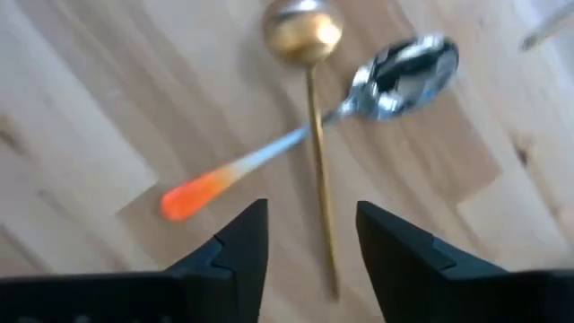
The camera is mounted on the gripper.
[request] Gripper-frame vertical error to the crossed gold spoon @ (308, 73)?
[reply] In the gripper's own frame, the vertical correction needed to align with the crossed gold spoon @ (308, 73) is 4.6 cm up.
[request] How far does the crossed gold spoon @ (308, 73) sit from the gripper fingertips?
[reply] The gap from the gripper tips to the crossed gold spoon @ (308, 73) is around 8.0 cm.
